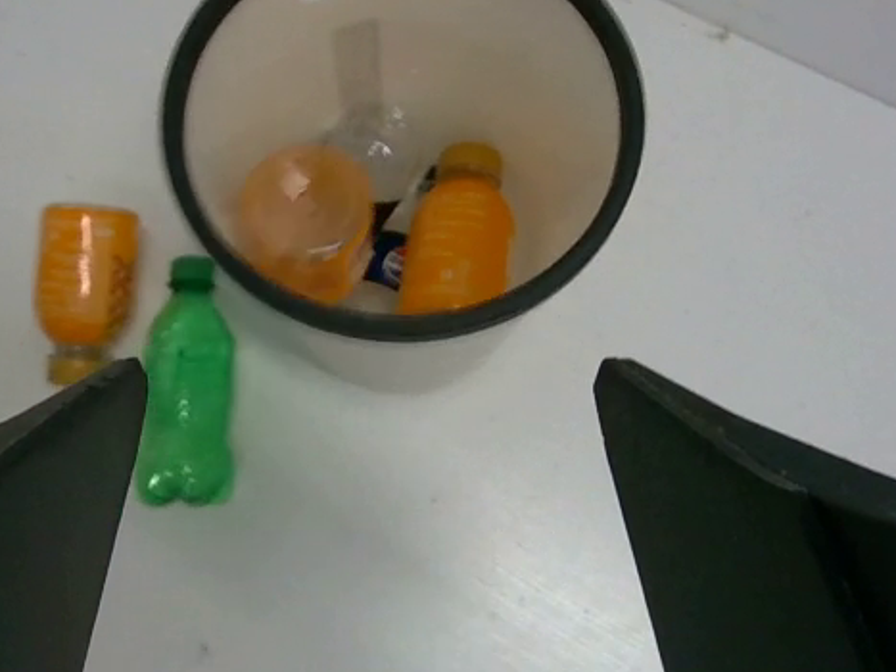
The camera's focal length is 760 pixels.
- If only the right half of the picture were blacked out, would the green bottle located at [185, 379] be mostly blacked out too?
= no
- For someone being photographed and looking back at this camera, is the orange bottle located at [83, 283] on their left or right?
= right
